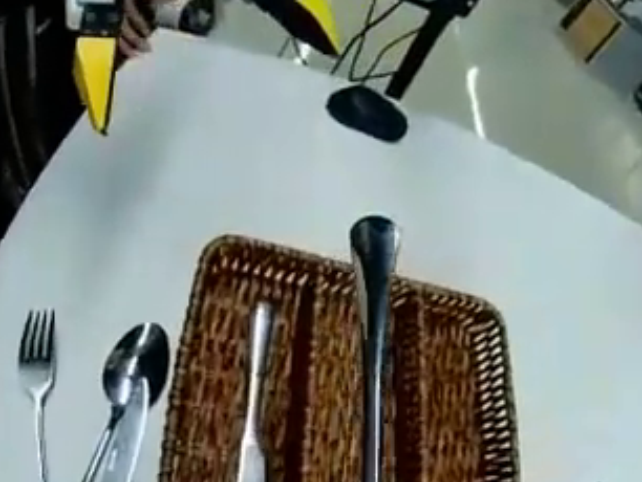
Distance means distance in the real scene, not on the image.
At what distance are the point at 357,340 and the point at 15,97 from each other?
1.754ft

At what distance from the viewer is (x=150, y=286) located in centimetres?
32.9

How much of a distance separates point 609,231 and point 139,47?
0.741 meters

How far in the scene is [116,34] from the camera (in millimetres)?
192

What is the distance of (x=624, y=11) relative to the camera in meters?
3.709

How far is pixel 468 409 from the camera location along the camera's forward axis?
0.345 meters

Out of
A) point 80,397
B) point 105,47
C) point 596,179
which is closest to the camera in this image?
point 105,47

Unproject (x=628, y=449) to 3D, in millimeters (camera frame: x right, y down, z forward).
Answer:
(355, 231, 381)

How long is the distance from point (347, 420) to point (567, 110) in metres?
3.416

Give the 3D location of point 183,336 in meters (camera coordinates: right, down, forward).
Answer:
(-0.087, 0.057, 0.265)

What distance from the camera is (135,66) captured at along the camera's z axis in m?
0.473

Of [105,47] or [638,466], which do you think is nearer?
[105,47]

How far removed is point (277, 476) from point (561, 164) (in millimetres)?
2660

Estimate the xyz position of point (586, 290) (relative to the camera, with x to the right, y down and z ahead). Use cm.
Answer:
(34.5, 5.5, 50.5)

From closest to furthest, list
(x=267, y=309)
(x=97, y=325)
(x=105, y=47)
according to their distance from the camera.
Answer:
(x=105, y=47) → (x=97, y=325) → (x=267, y=309)

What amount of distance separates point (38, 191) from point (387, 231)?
0.328 metres

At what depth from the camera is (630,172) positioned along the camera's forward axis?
110.33 inches

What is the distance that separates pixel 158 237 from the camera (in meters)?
0.355

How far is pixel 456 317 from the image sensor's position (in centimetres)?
38.2

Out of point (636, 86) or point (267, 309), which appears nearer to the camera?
point (267, 309)

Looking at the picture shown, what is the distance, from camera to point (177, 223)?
36.9 cm

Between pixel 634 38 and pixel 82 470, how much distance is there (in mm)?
5096

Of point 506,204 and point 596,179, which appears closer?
point 506,204
